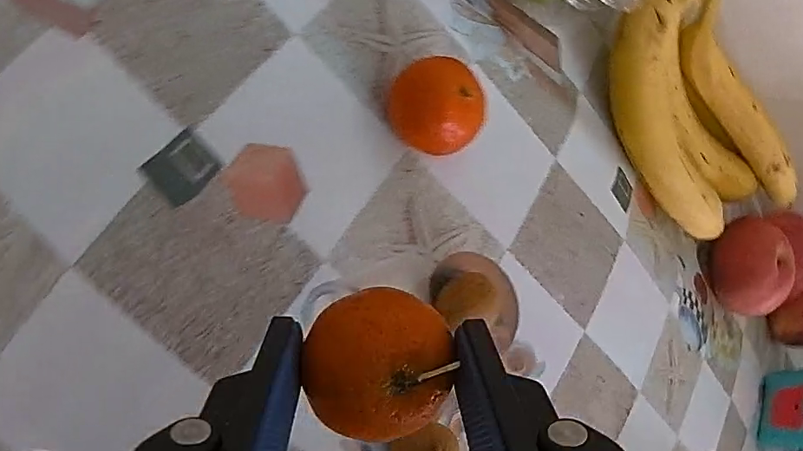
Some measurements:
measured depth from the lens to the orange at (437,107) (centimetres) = 19.8
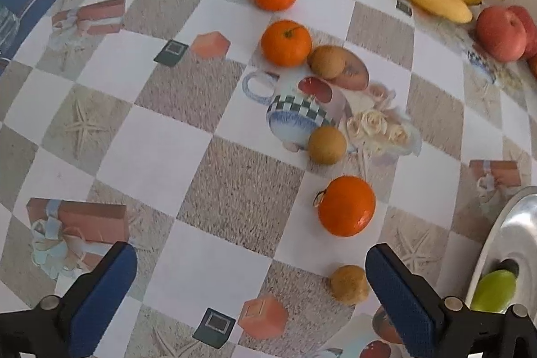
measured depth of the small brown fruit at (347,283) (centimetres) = 14.4
